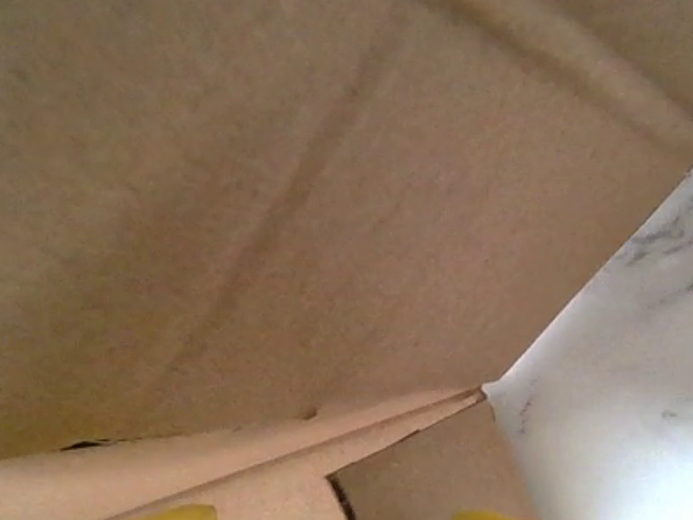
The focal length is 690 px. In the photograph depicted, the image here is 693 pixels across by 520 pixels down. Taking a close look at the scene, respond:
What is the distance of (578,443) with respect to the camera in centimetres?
12.1

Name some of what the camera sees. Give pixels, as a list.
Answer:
- raised panel (123, 147)

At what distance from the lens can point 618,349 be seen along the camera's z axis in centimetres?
11.7

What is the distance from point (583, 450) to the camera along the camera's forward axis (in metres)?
0.121

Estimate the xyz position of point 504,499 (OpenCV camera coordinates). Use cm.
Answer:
(2.7, 4.2, 11.9)

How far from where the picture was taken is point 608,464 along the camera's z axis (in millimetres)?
118

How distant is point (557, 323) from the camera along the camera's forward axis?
12.3 cm

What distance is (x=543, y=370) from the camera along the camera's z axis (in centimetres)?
12.5

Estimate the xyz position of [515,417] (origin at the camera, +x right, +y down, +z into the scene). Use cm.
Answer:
(3.1, 2.9, 12.8)

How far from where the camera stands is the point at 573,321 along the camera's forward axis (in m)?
0.121

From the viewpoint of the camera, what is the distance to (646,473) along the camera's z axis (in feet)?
0.376
